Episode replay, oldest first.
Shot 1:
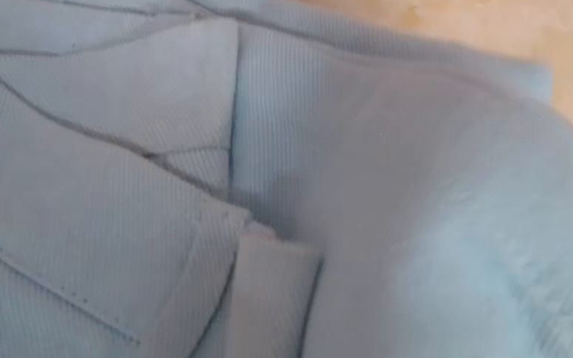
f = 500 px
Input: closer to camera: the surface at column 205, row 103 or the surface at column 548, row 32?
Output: the surface at column 205, row 103
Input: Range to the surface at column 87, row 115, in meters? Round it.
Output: 0.18 metres
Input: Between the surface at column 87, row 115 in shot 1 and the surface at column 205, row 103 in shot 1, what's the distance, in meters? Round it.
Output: 0.04 metres
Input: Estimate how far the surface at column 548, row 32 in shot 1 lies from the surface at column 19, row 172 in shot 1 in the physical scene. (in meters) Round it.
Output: 0.26 metres
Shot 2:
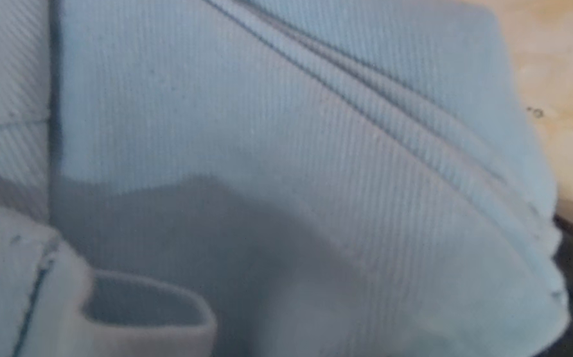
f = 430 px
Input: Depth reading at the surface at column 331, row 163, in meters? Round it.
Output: 0.11 metres
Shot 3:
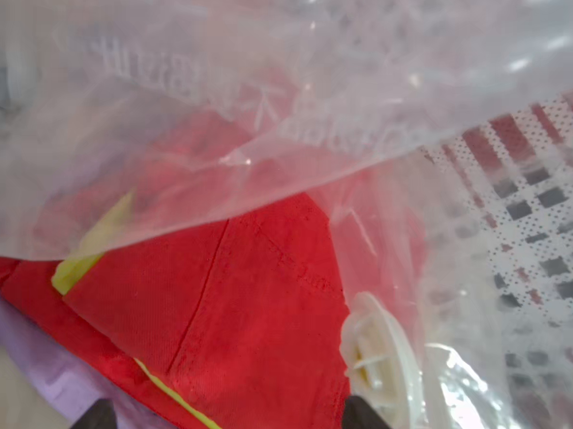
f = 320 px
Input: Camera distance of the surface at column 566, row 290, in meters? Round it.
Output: 0.49 metres
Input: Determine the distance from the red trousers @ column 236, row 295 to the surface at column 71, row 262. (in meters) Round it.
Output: 0.10 metres
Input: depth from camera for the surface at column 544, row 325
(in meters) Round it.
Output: 0.51 metres
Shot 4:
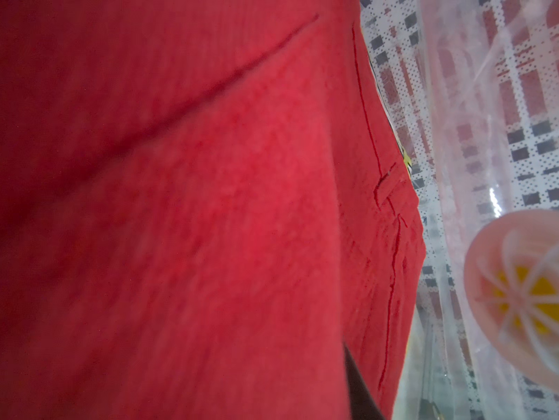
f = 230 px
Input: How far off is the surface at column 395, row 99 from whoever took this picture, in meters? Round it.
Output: 0.47 metres
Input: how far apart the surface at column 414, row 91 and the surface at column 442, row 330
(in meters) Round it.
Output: 0.51 metres
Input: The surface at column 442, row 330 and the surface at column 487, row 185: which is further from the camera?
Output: the surface at column 442, row 330
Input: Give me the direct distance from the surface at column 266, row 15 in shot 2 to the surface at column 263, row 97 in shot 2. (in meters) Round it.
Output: 0.02 metres
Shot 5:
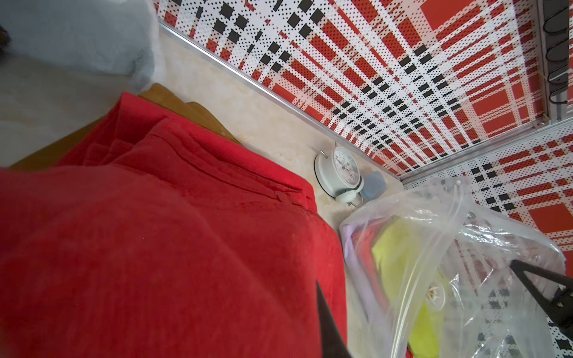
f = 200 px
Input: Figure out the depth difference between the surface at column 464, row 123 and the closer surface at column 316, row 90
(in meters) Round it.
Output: 0.10 metres
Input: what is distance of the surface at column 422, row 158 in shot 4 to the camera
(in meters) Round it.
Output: 0.46 metres
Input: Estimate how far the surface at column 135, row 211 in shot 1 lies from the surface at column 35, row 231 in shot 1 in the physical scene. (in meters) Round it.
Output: 0.03 metres
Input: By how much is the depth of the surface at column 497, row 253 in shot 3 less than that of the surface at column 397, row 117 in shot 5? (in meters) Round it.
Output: 0.11 metres
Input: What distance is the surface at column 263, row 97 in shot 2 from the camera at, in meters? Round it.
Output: 0.11 metres
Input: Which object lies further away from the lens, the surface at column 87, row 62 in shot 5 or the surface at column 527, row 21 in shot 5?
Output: the surface at column 527, row 21 in shot 5
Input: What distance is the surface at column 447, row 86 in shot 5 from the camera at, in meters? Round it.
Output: 0.53 metres
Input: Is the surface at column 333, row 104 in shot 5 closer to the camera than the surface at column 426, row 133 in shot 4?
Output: nope
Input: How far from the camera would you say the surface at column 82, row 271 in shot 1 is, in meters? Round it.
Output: 0.16 metres
